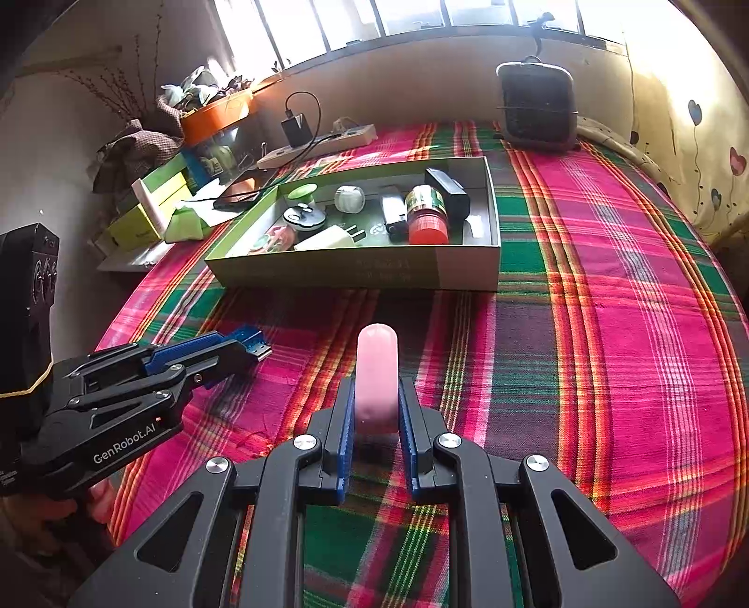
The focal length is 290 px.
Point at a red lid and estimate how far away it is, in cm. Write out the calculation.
Location: (427, 228)
Edge pixels: (408, 228), (447, 228)
Size in the image = 447 − 408 = 39 px
Physical size ≈ 2.7 cm
Distance from the camera = focal length × physical size ÷ size in the image = 290 × 2.7 ÷ 39 = 20.1 cm
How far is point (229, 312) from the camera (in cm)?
23.0
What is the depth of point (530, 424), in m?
0.114
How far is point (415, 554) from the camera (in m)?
0.089
